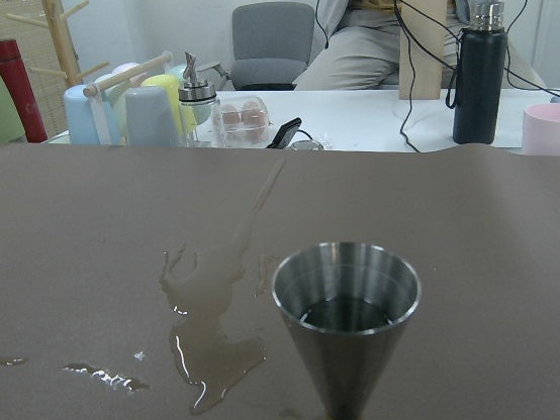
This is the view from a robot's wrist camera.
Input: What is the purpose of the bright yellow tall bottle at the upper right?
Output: The tall bottle at the upper right is black rather than bright yellow, and it appears to be a drink flask.
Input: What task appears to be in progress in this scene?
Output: The task appears to involve handling or pouring liquid with a metal measuring cup, although no action is clearly visible.
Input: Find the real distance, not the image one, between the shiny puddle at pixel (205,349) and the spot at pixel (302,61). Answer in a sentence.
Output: A straight line from the shiny puddle at pixel (205,349) to the spot at pixel (302,61) would be 83.1 inches long.
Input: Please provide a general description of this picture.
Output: A cone-shaped metal cup stands in the foreground near spilled liquid on a brown surface, with colourful cups, bottles, a grey chair and a partly visible seated person behind it.
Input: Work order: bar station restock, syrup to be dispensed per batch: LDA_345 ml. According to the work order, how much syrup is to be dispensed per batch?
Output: The work order specifies LDA_345 ml of syrup per batch.
